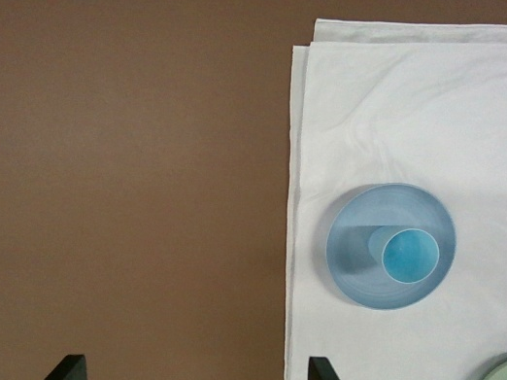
Teleop here, how wide is the cup at (410, 256) so I can set the jaws? (Unit: millimetres)
around 99 mm
teleop here, will the plate at (354, 269) fit between the pads at 450 mm open? (Y/N)
Y
Let me know the depth of the plate at (354, 269). (Unit: millimetres)
around 590 mm
